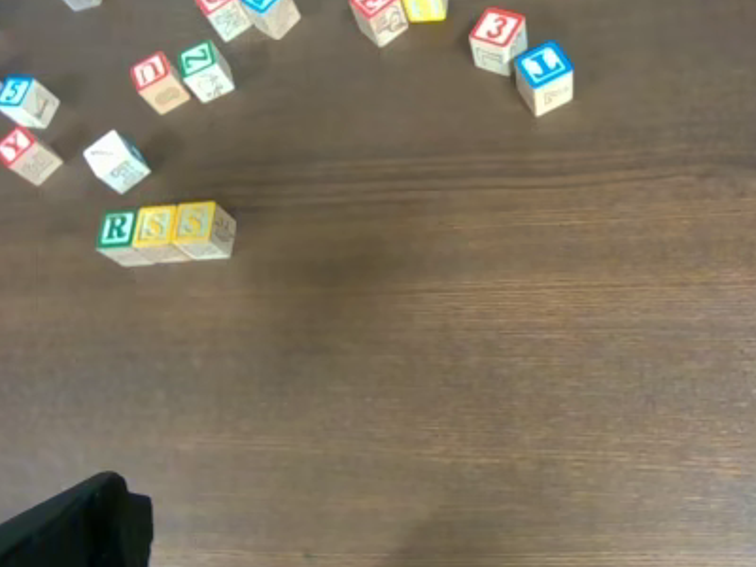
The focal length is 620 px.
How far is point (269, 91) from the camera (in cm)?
49.7
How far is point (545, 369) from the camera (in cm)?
37.0
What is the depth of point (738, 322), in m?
0.357
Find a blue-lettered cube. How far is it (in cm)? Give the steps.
Pixel: (541, 65)
Edges: (531, 49), (559, 105)
Apparent size = sqrt((559 - 531)^2 + (105 - 49)^2) = 63 px
Real size ≈ 4.2 cm
Distance from the camera = focal length * real size / apparent size = 620 * 4.2 / 63 = 41.3 cm
